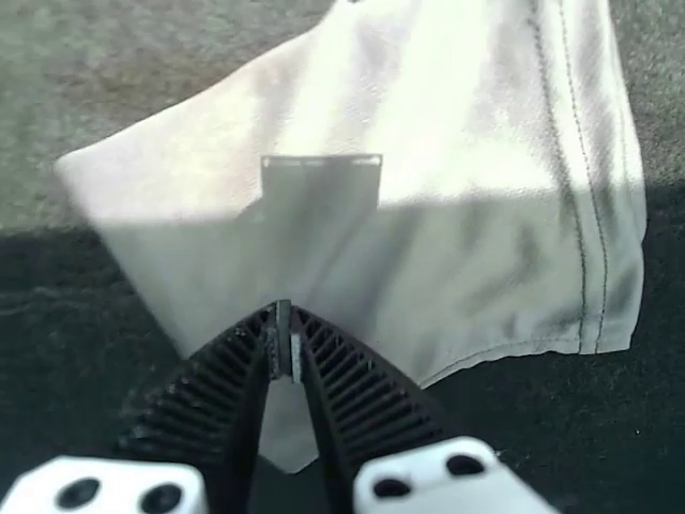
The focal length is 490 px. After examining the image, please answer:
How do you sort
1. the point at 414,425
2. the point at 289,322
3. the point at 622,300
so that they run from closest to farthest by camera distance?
the point at 414,425
the point at 289,322
the point at 622,300

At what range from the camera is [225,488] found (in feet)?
0.264

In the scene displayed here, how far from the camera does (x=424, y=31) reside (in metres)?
0.151

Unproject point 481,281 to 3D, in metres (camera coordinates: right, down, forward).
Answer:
(0.052, 0.011, 0.168)

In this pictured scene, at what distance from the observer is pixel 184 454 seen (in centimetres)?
8.1

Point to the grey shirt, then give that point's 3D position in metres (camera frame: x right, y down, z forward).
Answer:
[428,214], at (0.032, -0.012, 0.159)

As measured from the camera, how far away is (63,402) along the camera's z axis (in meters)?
0.209

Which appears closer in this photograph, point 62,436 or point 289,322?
point 289,322

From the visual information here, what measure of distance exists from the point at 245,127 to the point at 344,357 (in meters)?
0.087

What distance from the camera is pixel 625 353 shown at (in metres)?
0.199

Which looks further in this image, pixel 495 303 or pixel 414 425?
pixel 495 303

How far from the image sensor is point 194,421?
0.088 metres

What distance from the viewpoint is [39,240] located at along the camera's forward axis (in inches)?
7.10

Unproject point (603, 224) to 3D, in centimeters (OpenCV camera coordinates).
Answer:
(9.6, -0.9, 17.3)

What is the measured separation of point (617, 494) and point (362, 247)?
0.601ft

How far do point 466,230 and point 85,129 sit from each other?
0.132 m

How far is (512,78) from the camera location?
0.156 metres

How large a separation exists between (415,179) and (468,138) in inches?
0.93
